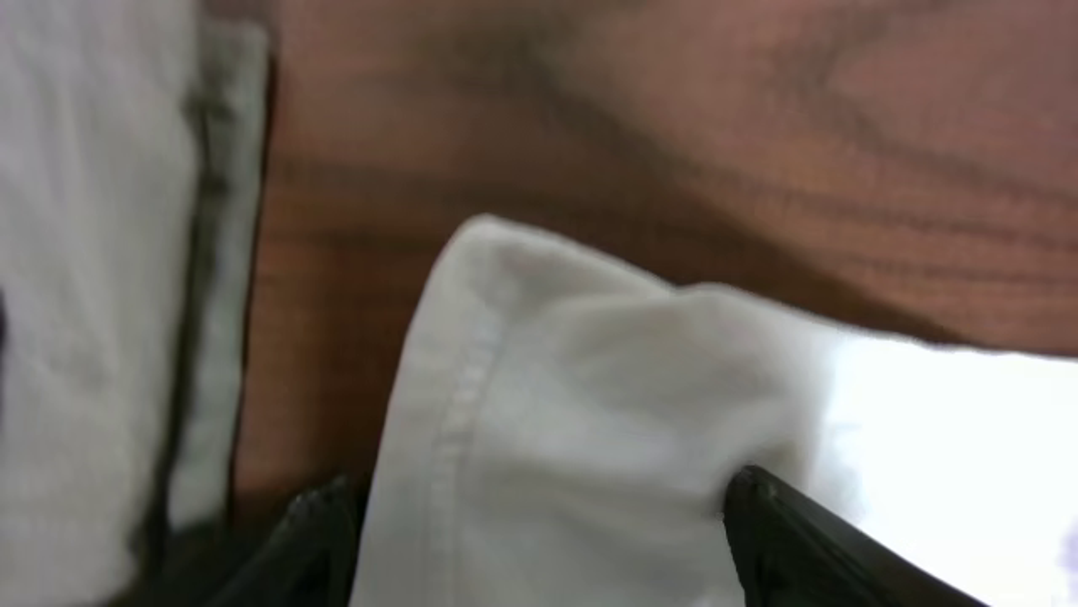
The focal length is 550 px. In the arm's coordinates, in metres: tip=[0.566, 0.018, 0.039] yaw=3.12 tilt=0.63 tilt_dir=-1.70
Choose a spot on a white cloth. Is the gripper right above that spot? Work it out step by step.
White cloth: at (600, 385)
Spot straight below the gripper: (529, 475)
Offset right in the image ≈ 0.016 m
Offset up in the image ≈ 0.020 m
Image right, in the arm's axes = (cos(yaw), sin(yaw)) = (cos(3.12), sin(3.12)) = (-1.000, 0.022)
Image up, in the arm's axes = (-sin(yaw), cos(yaw)) = (-0.022, -1.000)
Move = offset right · image right + offset up · image up = 0.016 · (-1.000, 0.022) + 0.020 · (-0.022, -1.000) = (-0.016, -0.020) m
Target = tip + move = (0.566, 0.018) + (-0.016, -0.020) = (0.550, -0.002) m
Distance to move = √((-0.016)² + (-0.020)²) = 0.026 m
Lined up (within 0.02 m)? 0.026 ≥ 0.02, so no
